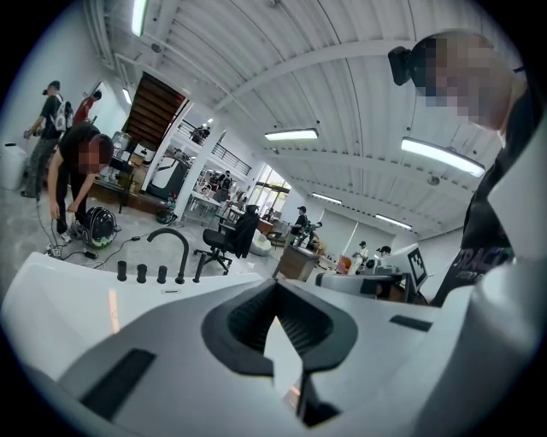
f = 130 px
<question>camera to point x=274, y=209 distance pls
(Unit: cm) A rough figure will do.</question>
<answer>approximately 463 centimetres</answer>
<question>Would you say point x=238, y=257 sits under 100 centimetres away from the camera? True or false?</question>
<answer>false</answer>
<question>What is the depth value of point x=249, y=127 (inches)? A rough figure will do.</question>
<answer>approximately 107 inches</answer>
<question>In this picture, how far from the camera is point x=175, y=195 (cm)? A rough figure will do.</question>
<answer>approximately 255 centimetres</answer>
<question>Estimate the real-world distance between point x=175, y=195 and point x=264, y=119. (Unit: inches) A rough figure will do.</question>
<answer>approximately 102 inches</answer>
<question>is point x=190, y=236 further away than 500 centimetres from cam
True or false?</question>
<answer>false</answer>
